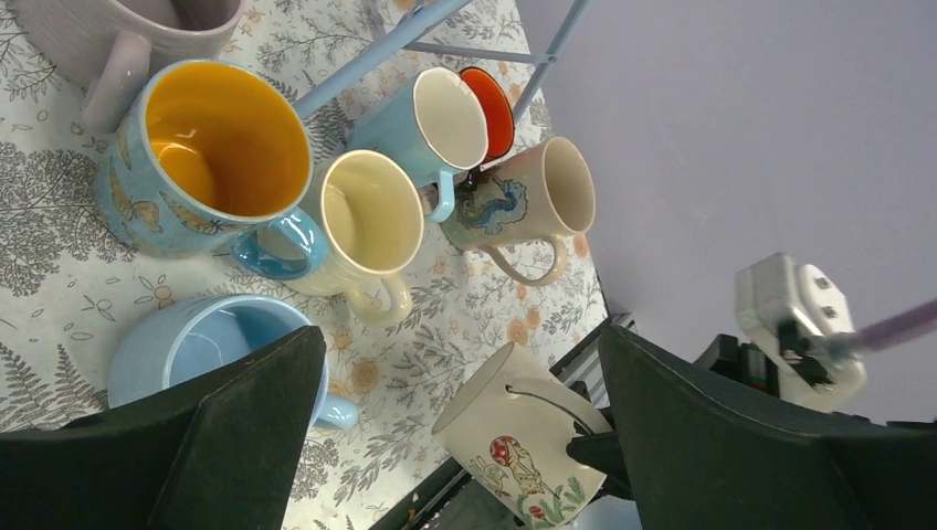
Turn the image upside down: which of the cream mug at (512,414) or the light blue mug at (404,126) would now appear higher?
the cream mug
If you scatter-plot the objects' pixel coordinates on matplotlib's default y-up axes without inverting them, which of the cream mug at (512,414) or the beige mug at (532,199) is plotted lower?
the beige mug
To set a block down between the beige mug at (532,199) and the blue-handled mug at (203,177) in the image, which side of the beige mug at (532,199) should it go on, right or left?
left
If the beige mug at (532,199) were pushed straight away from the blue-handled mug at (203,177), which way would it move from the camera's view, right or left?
right
